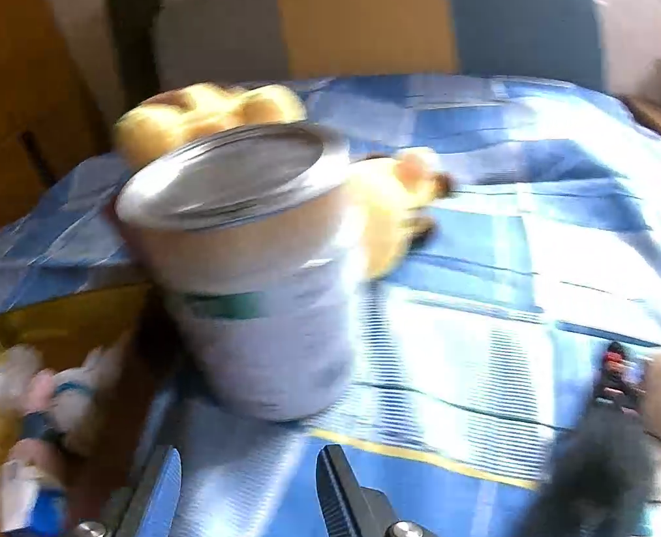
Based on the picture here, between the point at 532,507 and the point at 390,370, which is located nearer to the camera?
the point at 532,507

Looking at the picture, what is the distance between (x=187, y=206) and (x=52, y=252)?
0.49 meters

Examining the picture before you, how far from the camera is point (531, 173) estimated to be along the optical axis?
476 millimetres

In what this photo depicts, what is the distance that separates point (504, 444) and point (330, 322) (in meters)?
0.14

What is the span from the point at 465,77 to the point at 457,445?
2.447ft

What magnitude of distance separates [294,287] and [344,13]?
2.711ft

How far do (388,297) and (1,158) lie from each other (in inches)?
48.68

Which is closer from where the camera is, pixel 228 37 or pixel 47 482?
pixel 47 482

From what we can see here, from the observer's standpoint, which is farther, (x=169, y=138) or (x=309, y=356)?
(x=169, y=138)

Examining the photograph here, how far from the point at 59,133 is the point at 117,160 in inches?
27.10

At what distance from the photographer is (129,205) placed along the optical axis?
186 millimetres

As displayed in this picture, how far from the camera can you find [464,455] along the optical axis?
0.23 metres

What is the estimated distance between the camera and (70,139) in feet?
3.87

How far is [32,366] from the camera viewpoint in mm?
287

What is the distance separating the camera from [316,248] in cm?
18.7

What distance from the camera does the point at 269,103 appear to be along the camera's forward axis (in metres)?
0.26

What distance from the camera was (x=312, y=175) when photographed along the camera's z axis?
0.18m

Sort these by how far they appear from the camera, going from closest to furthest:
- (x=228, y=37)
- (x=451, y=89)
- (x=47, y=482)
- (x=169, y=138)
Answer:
(x=47, y=482) < (x=169, y=138) < (x=451, y=89) < (x=228, y=37)

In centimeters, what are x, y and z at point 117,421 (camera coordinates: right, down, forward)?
(-14.3, 10.2, 22.9)

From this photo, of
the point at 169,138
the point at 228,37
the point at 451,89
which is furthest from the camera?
the point at 228,37

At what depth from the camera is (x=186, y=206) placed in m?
0.17

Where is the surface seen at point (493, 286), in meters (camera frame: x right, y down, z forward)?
(0.149, 0.010, 0.345)

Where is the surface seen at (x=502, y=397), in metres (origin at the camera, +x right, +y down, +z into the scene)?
(0.127, 0.085, 0.259)
